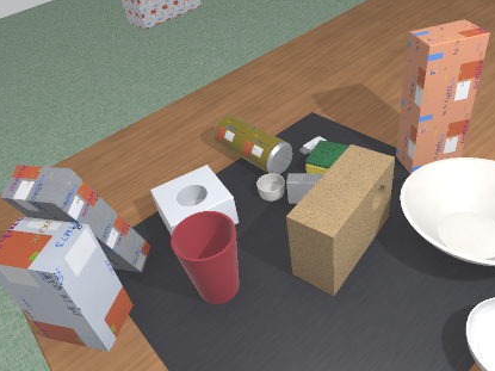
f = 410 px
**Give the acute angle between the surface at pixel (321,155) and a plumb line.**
about 90 deg

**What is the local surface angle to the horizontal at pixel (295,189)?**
about 89 deg

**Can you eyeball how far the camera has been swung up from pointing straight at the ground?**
about 49 deg

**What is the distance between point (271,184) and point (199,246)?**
about 17.4 centimetres

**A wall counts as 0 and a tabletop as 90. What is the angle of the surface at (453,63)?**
about 0 deg

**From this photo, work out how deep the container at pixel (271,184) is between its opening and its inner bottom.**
about 1.7 centimetres

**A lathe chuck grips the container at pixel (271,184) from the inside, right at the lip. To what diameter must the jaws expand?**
about 3.7 centimetres

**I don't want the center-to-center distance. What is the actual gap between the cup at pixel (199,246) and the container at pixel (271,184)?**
about 12.1 centimetres

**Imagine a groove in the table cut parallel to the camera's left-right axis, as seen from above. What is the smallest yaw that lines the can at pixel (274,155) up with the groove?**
about 48 deg

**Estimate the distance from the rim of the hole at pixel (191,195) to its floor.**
about 2.7 centimetres

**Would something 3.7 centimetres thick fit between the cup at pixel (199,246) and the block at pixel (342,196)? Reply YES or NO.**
YES

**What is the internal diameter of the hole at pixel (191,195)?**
about 4.2 centimetres

